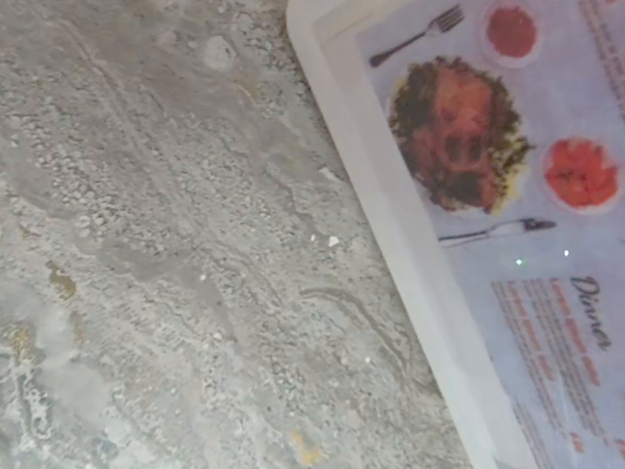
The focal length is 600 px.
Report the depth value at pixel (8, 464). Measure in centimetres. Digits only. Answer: 17.9
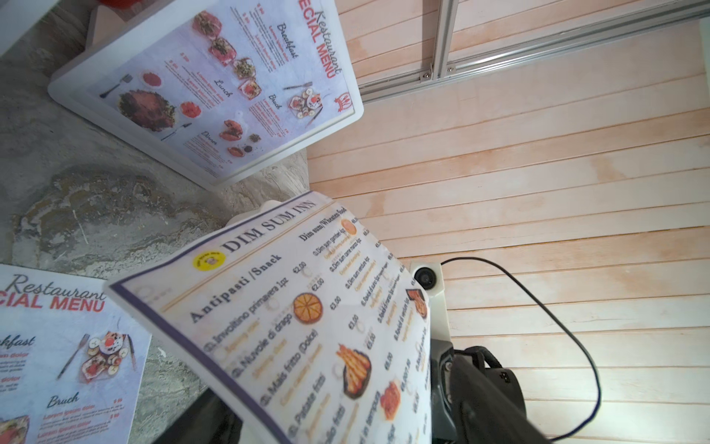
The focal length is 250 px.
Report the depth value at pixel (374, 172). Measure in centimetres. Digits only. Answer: 69.6
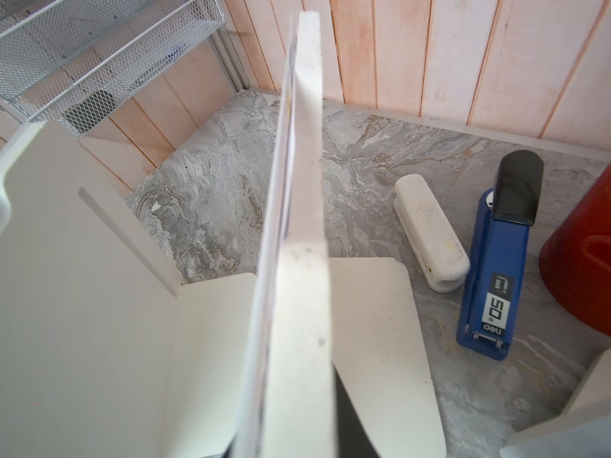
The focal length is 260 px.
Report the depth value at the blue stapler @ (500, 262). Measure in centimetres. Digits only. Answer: 19.0
